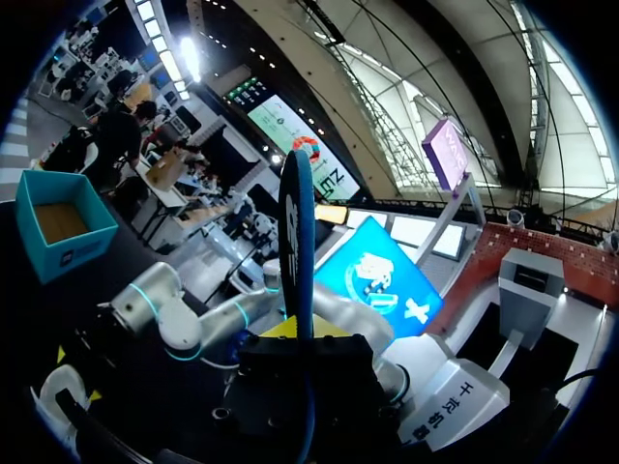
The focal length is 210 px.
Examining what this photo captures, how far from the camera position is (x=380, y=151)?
246.88 inches

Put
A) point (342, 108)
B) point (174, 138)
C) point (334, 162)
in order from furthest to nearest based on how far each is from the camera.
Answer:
point (334, 162)
point (342, 108)
point (174, 138)

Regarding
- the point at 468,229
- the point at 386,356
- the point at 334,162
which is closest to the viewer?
the point at 386,356

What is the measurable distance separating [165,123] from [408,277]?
576.6 centimetres

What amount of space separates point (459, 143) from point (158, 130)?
5.964 metres

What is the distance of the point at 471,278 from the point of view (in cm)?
179.9

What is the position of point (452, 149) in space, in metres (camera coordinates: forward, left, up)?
(1.632, -1.539, 0.935)

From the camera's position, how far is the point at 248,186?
6.347 meters

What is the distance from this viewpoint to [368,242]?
4.603 feet

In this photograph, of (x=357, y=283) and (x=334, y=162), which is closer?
(x=357, y=283)

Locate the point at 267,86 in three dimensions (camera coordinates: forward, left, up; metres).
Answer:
(5.793, 1.443, 5.407)

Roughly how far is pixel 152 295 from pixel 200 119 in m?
7.508

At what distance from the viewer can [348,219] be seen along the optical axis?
5.335 meters

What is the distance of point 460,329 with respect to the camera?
4.989 feet

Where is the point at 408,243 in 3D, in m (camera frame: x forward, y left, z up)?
(3.158, -1.702, -0.102)

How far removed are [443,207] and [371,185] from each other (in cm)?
292.0

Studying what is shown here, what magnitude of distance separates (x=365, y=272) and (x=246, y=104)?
7092mm

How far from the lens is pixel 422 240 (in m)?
2.937

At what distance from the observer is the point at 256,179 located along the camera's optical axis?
644.1cm

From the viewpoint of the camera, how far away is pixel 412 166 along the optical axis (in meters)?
5.308

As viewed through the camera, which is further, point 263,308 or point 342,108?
point 342,108

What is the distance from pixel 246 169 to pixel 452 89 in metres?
6.505

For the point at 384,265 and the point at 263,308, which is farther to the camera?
the point at 384,265
